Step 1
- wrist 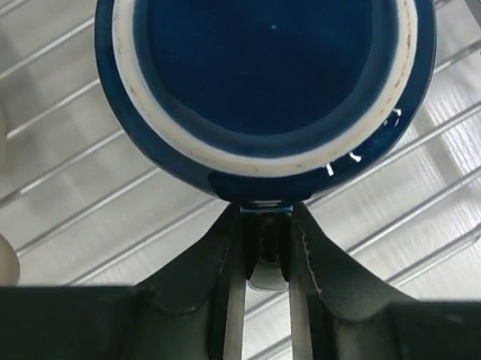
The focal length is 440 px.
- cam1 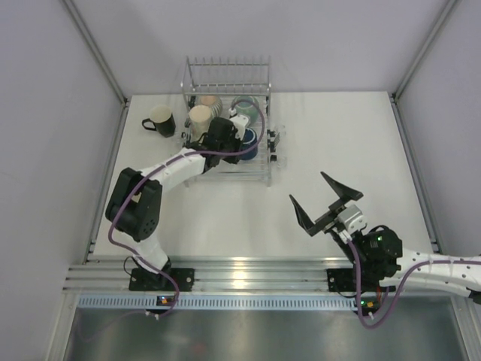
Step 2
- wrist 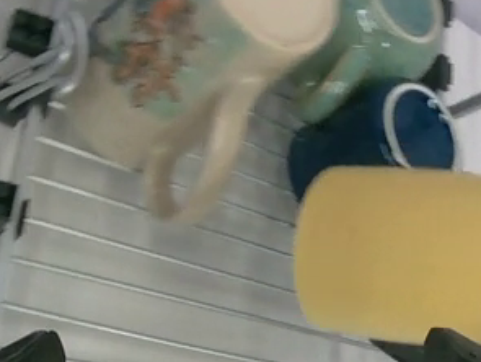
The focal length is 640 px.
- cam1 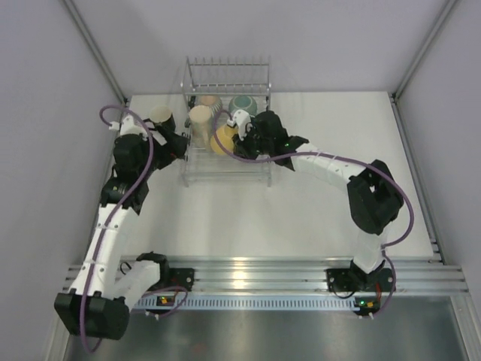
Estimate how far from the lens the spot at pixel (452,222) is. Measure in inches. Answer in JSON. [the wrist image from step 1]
{"result_in": 9.0}
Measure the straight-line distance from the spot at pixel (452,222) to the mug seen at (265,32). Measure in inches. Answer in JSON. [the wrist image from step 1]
{"result_in": 7.0}
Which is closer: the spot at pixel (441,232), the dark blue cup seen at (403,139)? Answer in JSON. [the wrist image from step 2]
{"result": "spot at pixel (441,232)"}
